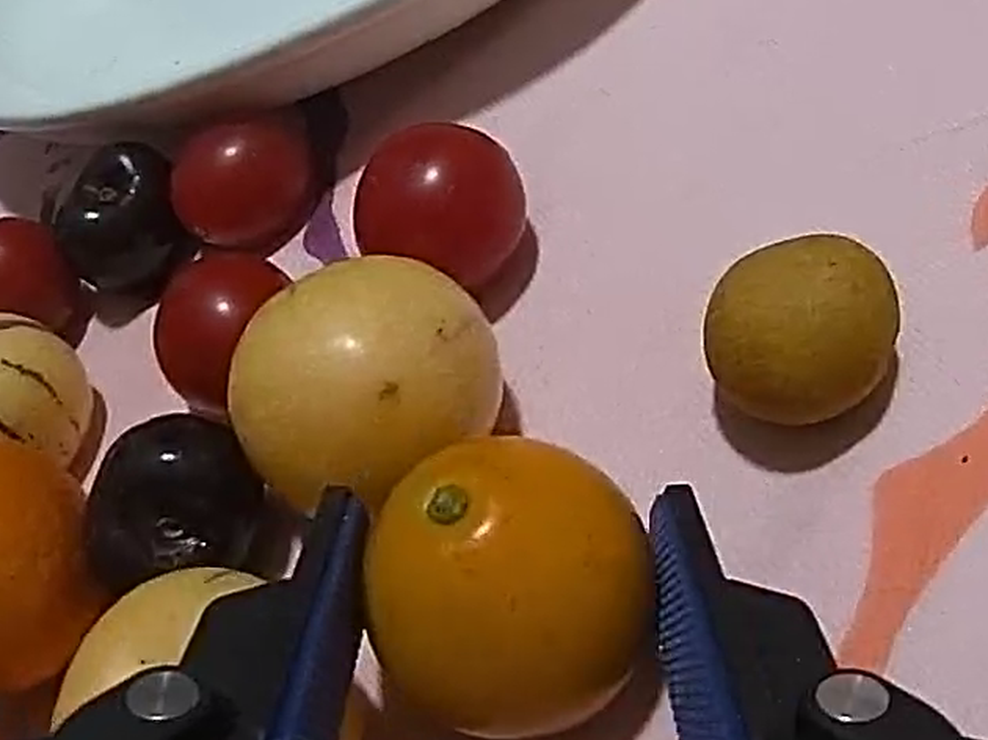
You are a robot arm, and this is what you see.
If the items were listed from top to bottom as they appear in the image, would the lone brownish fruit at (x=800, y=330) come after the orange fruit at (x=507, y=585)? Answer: No.
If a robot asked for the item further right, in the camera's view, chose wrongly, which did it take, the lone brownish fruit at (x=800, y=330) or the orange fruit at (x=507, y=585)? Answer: The orange fruit.
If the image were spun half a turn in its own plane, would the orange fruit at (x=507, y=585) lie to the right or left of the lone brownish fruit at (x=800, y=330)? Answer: Right.
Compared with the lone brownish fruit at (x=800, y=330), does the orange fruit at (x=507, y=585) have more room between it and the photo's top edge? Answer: Yes.
